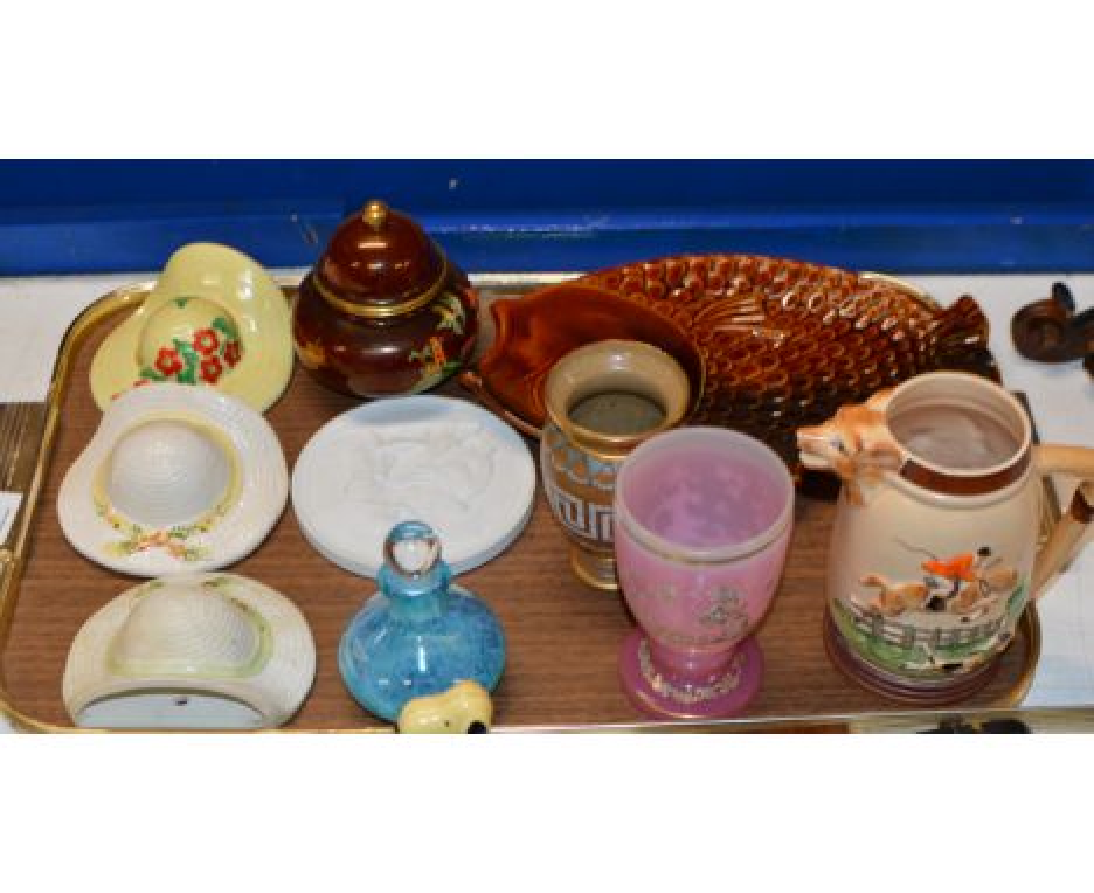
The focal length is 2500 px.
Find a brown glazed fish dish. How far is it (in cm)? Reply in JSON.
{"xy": [744, 335], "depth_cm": 153.1}
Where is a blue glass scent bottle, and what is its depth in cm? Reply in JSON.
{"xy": [417, 630], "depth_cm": 136.2}
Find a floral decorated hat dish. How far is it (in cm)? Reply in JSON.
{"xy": [190, 658], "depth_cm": 135.9}
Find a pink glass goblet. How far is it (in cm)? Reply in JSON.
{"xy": [700, 566], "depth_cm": 127.9}
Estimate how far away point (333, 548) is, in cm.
144.5
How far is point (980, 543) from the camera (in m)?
1.284
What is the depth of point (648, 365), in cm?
141.4
